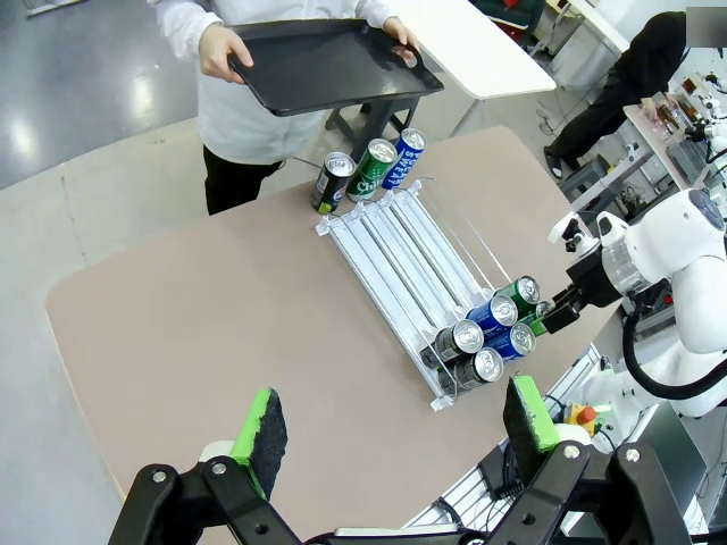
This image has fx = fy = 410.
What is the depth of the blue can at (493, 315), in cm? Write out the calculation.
Physical size ~ 5.2 cm
Edge pixels: (486, 303), (504, 331)
Size in pixels = sqrt((504 - 486)**2 + (331 - 303)**2) = 33 px
Depth = focal length * physical size / size in pixels = 410 * 5.2 / 33 = 64.6 cm
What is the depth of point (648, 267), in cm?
45.7
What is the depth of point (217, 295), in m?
0.614
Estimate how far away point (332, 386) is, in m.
0.619
